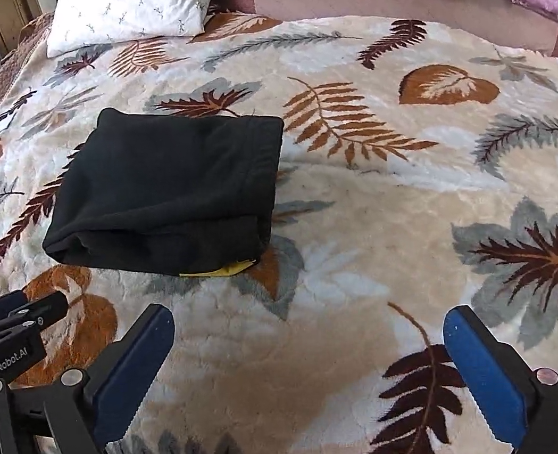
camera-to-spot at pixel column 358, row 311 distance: 20.7 cm.
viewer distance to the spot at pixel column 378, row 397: 17.1 cm.
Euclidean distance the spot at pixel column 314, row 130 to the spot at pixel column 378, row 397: 25.4 cm.
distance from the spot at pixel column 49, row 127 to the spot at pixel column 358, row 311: 48.1 cm.
